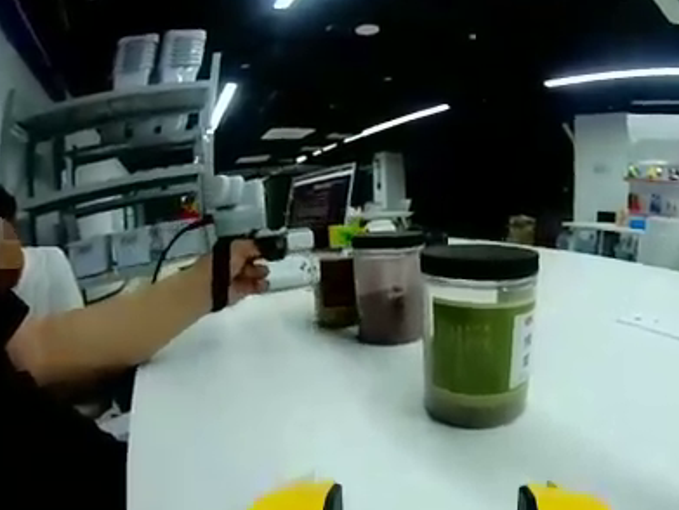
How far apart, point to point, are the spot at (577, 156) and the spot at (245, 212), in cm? ~581.4 cm.
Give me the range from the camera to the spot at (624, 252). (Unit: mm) ~3079 mm.
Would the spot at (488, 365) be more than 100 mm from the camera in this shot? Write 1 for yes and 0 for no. 1
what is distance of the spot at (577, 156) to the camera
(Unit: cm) ~467.3 cm.
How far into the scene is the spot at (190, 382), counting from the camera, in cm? ~34.5 cm.
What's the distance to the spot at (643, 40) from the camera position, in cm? ~201.0 cm.
